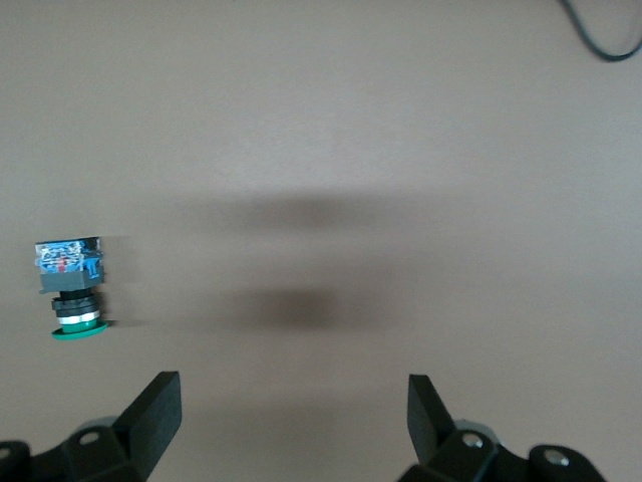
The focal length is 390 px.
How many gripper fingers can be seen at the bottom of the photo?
Two gripper fingers can be seen.

how far away is the green button seen at (72, 291) from point (21, 72)
Roughly 17.5 centimeters in a straight line.

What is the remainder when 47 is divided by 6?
The remainder is 5

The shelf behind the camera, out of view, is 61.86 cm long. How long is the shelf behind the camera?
The shelf is 61.86 cm long.

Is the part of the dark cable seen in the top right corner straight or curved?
It is curved

Is distance camera to point (465, 360) smaller than 16 centimeters? Answer yes or no.
No.

What's the distance from my viewpoint to the green button seen at (72, 291)?
It's roughly 30.0 centimeters from the lens.

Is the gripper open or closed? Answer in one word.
Open

Give me the depth of point (314, 209).
That's 32.3 centimeters.

